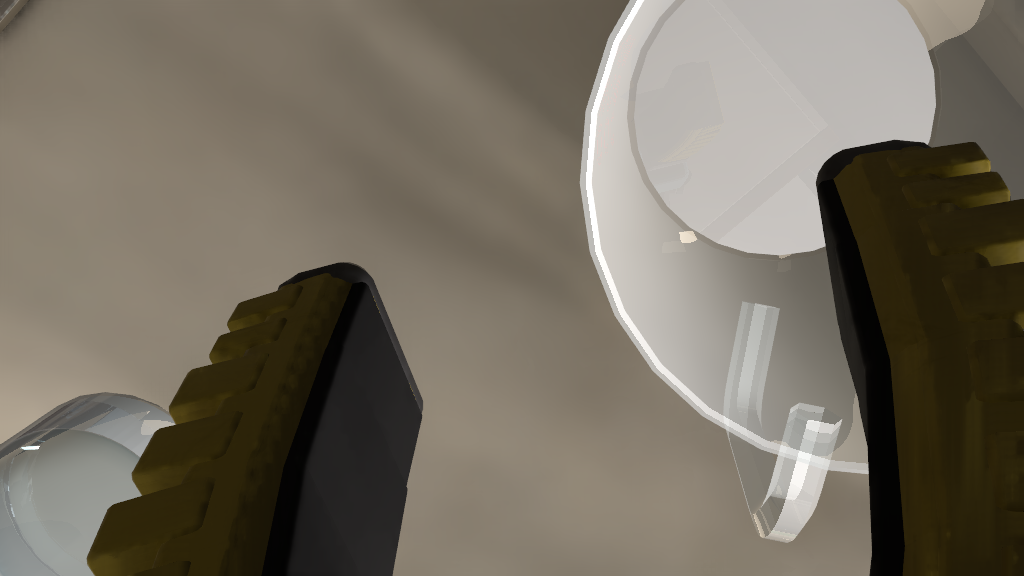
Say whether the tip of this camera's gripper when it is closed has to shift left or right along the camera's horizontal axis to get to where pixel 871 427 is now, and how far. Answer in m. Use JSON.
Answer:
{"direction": "right", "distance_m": 0.018}

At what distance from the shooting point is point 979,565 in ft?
0.220

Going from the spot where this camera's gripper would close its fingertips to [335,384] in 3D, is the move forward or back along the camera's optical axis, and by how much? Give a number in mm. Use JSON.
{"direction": "back", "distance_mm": 20}

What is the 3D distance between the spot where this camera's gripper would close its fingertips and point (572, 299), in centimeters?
16.9

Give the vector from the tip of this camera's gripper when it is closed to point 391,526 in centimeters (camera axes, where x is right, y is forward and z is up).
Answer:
(-2.8, -1.2, -2.8)

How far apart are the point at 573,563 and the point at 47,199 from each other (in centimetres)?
21.0

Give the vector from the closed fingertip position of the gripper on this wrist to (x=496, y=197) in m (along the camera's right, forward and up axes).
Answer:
(-0.018, 0.163, 0.031)

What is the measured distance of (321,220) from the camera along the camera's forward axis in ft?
1.018

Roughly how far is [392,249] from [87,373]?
0.378ft

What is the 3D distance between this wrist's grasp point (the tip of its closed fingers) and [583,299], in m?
0.169

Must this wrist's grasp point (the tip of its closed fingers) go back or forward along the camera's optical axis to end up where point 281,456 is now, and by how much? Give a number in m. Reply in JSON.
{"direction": "back", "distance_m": 0.033}

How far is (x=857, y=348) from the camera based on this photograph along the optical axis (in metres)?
0.100

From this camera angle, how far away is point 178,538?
96 millimetres

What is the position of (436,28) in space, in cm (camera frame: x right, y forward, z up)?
(-2.2, 29.2, 7.7)

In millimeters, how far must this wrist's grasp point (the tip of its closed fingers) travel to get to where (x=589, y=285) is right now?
168

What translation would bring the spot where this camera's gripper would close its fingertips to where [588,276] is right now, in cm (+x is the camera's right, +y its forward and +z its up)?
(1.1, 16.6, 0.7)

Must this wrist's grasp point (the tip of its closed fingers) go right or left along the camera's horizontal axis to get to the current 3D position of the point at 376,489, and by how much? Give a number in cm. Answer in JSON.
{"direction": "left", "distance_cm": 3.0}

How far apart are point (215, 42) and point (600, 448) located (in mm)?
176

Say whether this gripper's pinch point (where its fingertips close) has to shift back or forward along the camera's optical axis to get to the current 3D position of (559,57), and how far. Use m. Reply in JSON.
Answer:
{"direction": "forward", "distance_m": 0.151}

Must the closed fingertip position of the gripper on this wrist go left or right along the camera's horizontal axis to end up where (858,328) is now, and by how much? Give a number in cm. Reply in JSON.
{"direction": "right", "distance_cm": 2.2}
